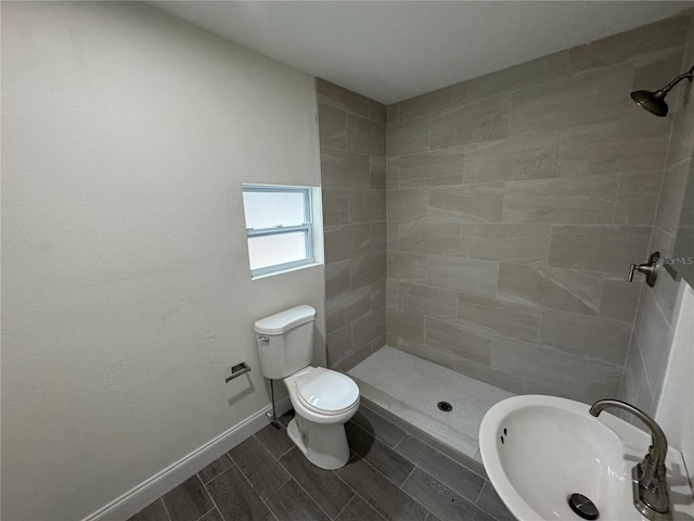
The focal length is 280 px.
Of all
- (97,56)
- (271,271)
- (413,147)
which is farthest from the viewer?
(413,147)

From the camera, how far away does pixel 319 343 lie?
7.02ft

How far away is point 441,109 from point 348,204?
1001 mm

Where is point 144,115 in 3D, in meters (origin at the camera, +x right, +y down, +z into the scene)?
(-0.89, -0.64, 1.21)

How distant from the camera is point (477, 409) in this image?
1.96 metres

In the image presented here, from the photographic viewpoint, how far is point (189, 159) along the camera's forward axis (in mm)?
1352

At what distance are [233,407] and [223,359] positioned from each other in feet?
1.11

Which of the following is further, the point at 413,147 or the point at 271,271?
the point at 413,147

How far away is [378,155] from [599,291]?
5.91 ft

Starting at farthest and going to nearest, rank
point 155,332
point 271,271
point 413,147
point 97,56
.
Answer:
point 413,147 > point 271,271 > point 155,332 > point 97,56

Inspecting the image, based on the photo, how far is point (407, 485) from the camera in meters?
1.47

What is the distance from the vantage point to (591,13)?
127 centimetres

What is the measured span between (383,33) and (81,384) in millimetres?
2137

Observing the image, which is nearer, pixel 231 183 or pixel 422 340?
pixel 231 183

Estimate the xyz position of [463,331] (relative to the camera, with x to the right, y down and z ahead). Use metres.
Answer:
(0.96, 0.58, 2.26)

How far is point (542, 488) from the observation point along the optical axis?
0.79 metres

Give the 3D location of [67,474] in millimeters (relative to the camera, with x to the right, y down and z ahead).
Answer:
(-1192, 914, 1174)

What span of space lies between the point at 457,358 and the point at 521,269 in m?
0.93

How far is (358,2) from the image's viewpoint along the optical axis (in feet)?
3.88

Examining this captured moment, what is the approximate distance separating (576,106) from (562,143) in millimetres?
199

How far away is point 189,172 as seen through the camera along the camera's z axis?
1.36m

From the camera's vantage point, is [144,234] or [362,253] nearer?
[144,234]

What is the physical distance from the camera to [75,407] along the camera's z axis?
1158 mm
